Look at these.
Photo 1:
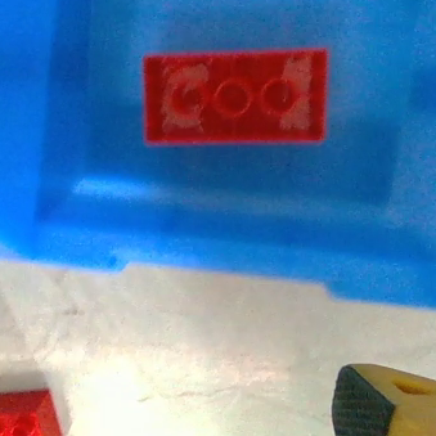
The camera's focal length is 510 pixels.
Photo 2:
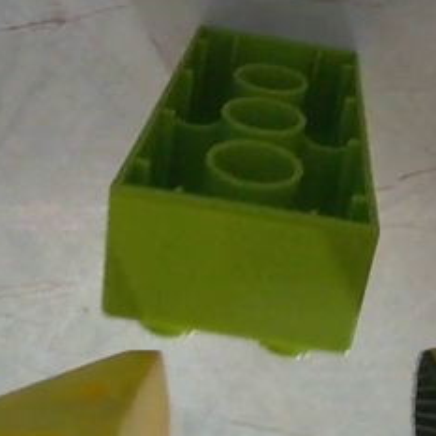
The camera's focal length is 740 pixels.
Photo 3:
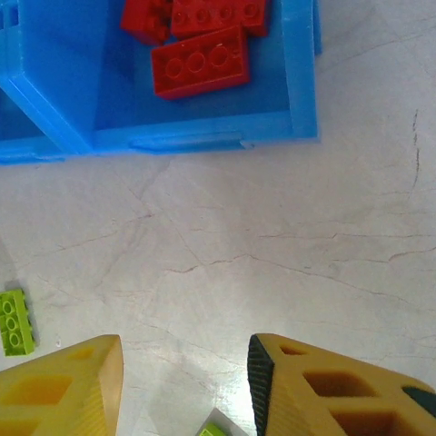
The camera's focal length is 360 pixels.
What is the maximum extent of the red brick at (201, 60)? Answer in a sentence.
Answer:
At full length, the red brick at (201, 60) measures close to 0.065m.
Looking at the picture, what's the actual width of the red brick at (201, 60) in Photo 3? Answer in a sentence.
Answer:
The span of the red brick at (201, 60) in Photo 3 from edge to edge is 0.036m.
